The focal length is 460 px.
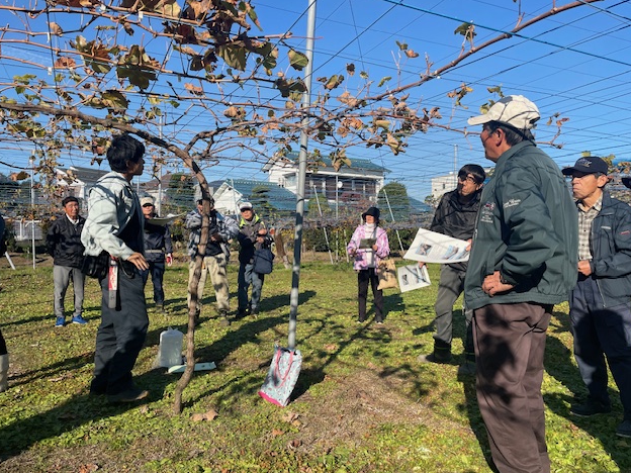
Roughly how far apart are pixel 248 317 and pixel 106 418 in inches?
168

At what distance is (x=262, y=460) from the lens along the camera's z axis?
10.2 feet

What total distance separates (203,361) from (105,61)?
373 centimetres

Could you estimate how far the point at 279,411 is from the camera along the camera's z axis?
390 centimetres

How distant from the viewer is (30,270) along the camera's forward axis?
16445 millimetres

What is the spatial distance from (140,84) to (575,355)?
3988mm

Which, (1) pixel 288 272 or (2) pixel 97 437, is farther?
(1) pixel 288 272

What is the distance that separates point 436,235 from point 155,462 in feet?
10.2

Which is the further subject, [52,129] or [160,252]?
[160,252]

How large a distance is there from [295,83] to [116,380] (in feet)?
9.44

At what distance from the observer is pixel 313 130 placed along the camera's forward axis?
4.12m

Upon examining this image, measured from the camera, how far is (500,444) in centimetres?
270

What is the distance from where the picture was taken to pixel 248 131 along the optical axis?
4.21 m

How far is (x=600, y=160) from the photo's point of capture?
3.76 metres

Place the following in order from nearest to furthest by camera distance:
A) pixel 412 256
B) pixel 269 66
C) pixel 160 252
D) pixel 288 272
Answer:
pixel 269 66, pixel 412 256, pixel 160 252, pixel 288 272

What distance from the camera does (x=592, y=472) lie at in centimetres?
305

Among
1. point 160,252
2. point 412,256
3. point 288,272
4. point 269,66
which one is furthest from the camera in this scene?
point 288,272

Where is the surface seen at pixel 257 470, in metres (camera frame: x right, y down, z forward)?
(-0.38, 1.52, 3.00)

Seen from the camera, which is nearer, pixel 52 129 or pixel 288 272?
pixel 52 129

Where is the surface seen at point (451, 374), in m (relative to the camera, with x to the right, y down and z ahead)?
(1.43, 1.45, 4.84)

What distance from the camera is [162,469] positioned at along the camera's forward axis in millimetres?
3000

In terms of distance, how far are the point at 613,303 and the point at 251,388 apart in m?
3.19

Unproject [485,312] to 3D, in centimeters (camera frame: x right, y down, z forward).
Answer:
(104, 47, 281)
